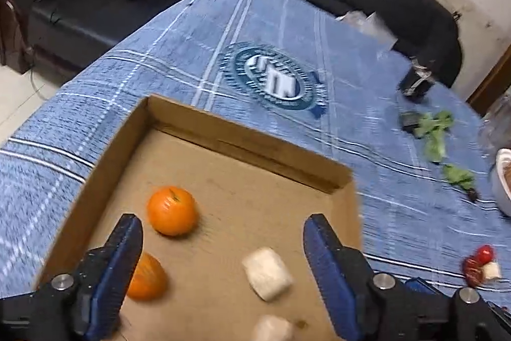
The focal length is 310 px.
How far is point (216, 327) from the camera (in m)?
0.183
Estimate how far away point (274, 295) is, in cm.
19.6
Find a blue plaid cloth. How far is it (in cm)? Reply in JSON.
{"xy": [316, 86], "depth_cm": 42.4}
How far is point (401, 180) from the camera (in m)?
0.350
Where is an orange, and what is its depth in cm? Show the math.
Location: (170, 208)
Opposite edges: (168, 186), (175, 236)
Apparent span = √((175 − 168)² + (236 − 186)²) = 50 px
Real span ≈ 3.5 cm
Depth = focal length × real span ÷ apparent span = 310 × 3.5 ÷ 50 = 21.7 cm
